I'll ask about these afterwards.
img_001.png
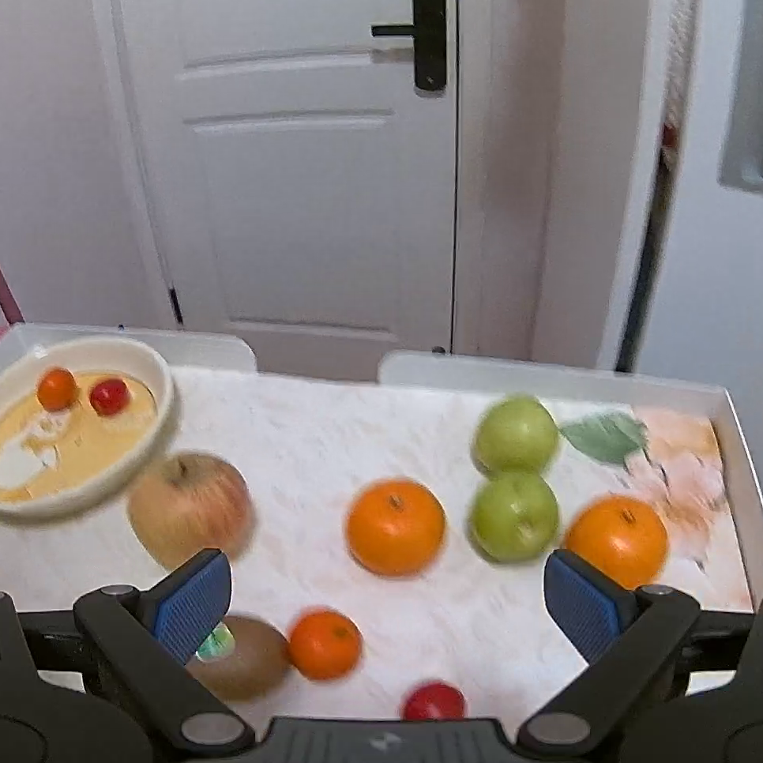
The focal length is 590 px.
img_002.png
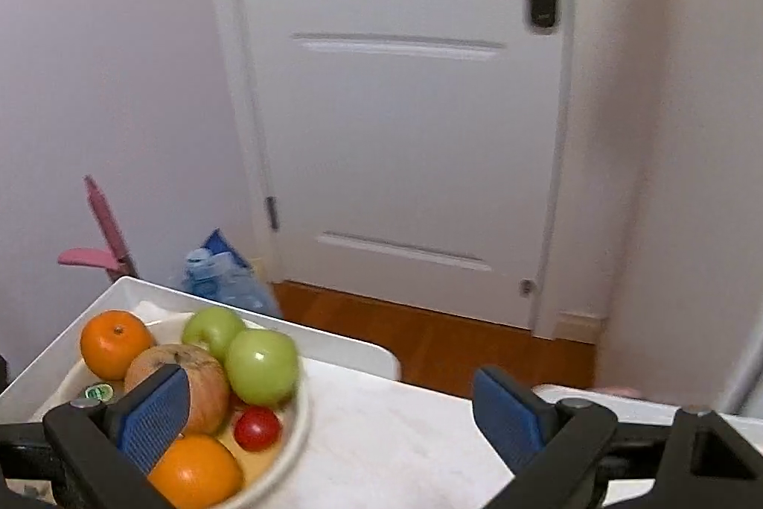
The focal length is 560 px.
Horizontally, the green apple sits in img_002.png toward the left.
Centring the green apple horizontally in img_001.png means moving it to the left.
